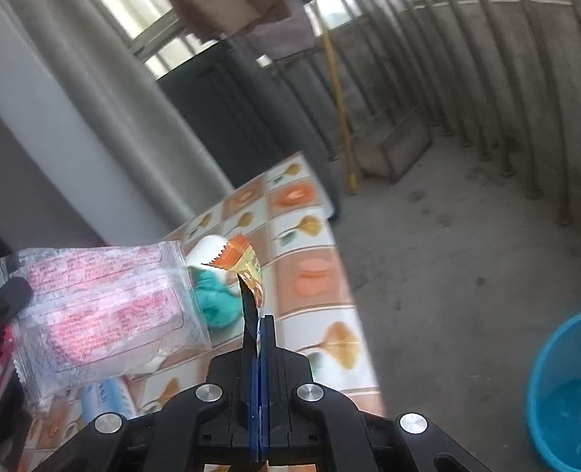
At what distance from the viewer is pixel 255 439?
7.0 centimetres

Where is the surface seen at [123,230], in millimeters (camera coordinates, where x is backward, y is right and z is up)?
(-1081, -607, 26)

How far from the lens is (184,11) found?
2.627 ft

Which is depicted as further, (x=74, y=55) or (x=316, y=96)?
(x=316, y=96)

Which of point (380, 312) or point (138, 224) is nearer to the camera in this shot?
point (380, 312)

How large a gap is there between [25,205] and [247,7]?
5.743 ft

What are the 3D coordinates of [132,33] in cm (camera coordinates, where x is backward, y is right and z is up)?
(-145.1, -87.2, 117.7)

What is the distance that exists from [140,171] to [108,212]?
0.806 ft

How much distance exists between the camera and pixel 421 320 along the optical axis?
2.458 feet

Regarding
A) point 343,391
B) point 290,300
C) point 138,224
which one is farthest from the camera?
point 138,224

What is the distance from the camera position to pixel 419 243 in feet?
3.078

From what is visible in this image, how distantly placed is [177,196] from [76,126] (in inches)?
16.85

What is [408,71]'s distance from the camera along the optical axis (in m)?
1.268

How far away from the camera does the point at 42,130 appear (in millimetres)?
832

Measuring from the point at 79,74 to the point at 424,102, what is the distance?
1380 mm

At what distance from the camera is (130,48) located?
83.2cm

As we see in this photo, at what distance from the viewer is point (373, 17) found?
47.88 inches

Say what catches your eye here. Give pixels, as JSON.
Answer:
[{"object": "orange snack wrapper", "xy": [247, 266]}]
